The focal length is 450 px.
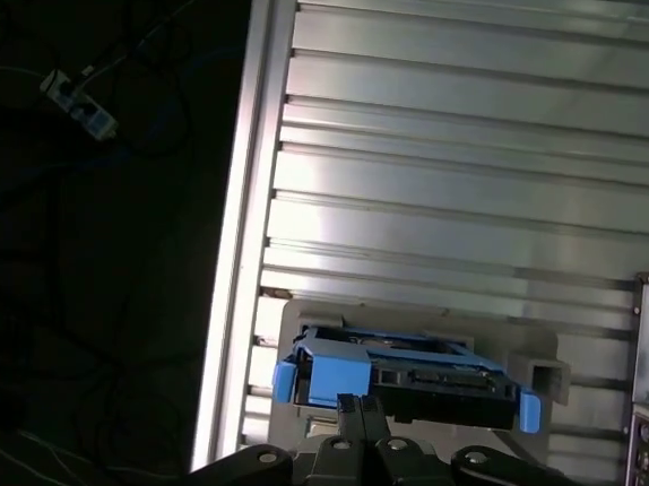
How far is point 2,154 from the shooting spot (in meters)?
1.202

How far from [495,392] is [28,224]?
1.325 meters

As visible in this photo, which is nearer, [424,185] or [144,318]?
[424,185]

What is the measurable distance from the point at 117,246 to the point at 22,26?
665 mm

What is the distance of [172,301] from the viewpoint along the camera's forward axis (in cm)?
118.5

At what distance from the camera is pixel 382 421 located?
13.4cm

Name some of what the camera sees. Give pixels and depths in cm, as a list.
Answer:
- ribbed metal table (475, 139): 36.3 cm
- disk (431, 376): 20.3 cm
- light grey holder (308, 313): 33.9 cm

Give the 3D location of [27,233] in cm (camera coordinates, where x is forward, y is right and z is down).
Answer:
(119.3, -79.4, -2.6)

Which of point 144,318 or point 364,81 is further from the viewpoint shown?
point 144,318

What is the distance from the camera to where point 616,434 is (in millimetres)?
347

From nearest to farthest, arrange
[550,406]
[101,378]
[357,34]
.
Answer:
[550,406], [357,34], [101,378]

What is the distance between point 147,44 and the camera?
4.002 ft

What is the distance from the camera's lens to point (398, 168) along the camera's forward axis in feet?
1.191

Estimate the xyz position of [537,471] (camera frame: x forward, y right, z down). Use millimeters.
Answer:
(99, 48, 52)

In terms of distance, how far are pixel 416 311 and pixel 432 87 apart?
183mm

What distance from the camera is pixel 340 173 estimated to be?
36.4 cm

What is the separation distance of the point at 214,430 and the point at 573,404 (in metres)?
0.287

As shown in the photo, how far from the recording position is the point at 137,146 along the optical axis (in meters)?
1.205
